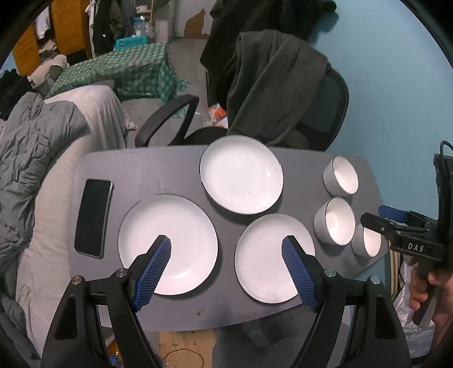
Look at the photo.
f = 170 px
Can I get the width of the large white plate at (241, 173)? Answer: ~15.9 cm
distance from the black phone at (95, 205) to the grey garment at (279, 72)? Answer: ~51.3 cm
